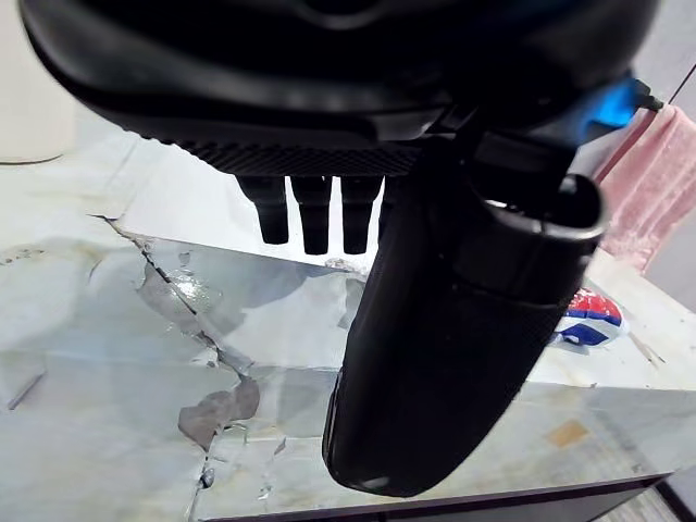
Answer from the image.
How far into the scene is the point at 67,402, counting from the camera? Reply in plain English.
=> 127 mm or so.
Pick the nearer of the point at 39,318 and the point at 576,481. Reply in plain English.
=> Going with the point at 39,318.
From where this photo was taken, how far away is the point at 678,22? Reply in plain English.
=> It's about 596 mm away.
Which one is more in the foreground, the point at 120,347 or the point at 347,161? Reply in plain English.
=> It's the point at 347,161.
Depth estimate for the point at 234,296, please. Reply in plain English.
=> Its depth is about 162 mm.
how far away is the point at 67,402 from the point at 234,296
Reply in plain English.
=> About 71 mm apart.
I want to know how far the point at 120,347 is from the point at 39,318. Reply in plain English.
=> Approximately 31 mm.
